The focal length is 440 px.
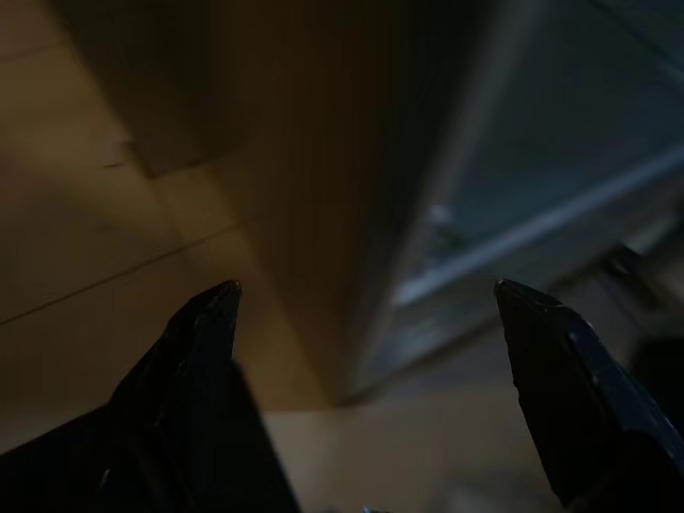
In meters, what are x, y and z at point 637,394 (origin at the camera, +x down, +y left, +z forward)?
(0.022, -0.046, 0.068)

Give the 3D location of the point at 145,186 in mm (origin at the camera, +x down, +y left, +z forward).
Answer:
(-121, 353, 765)

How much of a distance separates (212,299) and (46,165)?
2.814 feet

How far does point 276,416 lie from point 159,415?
0.550 m

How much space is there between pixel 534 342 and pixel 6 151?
95.6 cm

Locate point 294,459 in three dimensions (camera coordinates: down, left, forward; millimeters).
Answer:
(263, 66, 558)

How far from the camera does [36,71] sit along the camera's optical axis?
812 millimetres

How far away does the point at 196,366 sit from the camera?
3.12 inches

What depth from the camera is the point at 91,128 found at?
788 millimetres

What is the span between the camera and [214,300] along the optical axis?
94mm

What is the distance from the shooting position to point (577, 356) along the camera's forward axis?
0.245ft

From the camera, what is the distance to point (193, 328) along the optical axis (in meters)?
0.083

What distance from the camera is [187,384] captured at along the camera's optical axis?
7.5 cm

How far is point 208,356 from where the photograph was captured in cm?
8.6

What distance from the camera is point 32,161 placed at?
0.768m
